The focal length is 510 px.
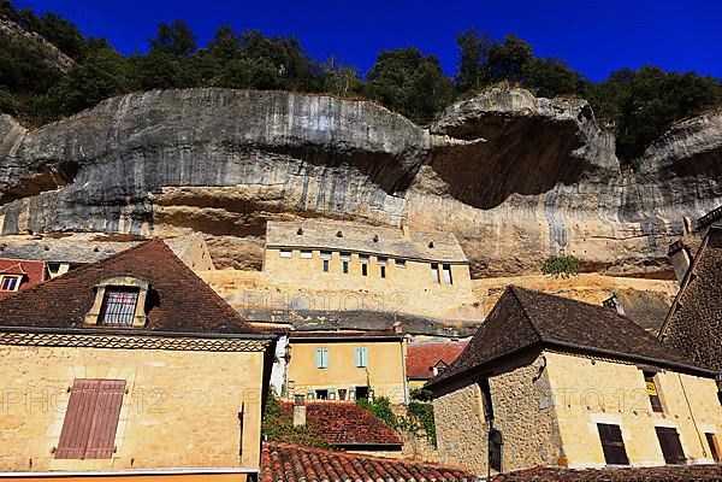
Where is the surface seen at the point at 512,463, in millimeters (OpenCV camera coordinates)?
(3097, 4552, 10500)

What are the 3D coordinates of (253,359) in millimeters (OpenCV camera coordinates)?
(-2008, 2210, 9547)

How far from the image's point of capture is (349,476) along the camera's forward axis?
8734mm

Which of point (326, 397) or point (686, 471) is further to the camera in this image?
point (326, 397)

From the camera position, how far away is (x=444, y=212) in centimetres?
3409

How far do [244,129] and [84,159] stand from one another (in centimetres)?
929

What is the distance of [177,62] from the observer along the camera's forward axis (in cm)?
3859

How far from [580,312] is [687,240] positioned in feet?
33.9

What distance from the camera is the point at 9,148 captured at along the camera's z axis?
98.1 ft

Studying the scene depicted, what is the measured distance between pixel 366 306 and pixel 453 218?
10208mm

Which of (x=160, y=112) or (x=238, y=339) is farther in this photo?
(x=160, y=112)

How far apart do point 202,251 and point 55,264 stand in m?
7.11

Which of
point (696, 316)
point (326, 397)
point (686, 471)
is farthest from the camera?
point (326, 397)

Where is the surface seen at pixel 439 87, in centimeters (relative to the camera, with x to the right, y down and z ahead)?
(600, -1168, 3900)

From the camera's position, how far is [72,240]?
2770cm

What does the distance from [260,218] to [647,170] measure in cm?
2618

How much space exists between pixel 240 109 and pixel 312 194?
6.24 m

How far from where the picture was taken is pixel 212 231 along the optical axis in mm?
30016

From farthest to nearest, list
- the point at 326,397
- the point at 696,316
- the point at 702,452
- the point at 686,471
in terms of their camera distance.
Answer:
1. the point at 326,397
2. the point at 696,316
3. the point at 702,452
4. the point at 686,471

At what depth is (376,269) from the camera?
29.5 meters

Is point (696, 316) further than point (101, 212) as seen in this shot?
No

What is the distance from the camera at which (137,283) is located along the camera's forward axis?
9.79m

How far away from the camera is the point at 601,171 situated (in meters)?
35.4
